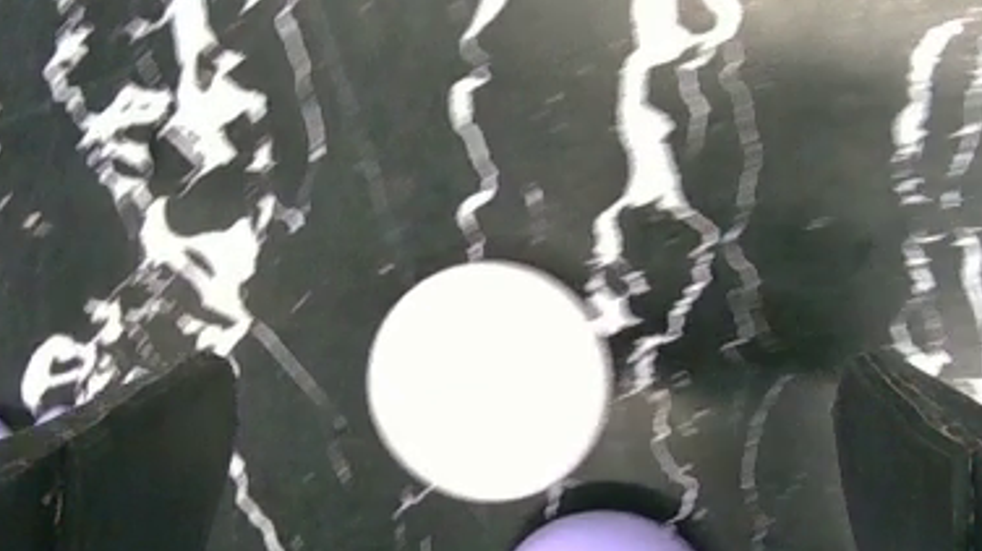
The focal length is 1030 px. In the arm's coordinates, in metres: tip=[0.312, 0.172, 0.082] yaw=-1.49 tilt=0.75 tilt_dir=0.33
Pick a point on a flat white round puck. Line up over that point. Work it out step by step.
Flat white round puck: at (489, 379)
Going straight down, the gripper lands at: (614, 288)
Gap right in the picture ≈ -0.022 m
Gap up in the picture ≈ -0.017 m
Picture right, in the arm's axes = (cos(yaw), sin(yaw)) = (cos(-1.49), sin(-1.49)) = (0.081, -0.997)
Picture up, in the arm's axes = (-sin(yaw), cos(yaw)) = (0.997, 0.081)
Move = gap right × picture right + gap up × picture up = -0.022 × (0.081, -0.997) + (-0.017) × (0.997, 0.081) = (-0.019, 0.021) m
Goal = tip + move = (0.312, 0.172) + (-0.019, 0.021) = (0.293, 0.193) m
Distance to move = √((-0.019)² + 0.021²) = 0.028 m
Lined up before the move (within 0.02 m)? 0.028 ≥ 0.02, so no
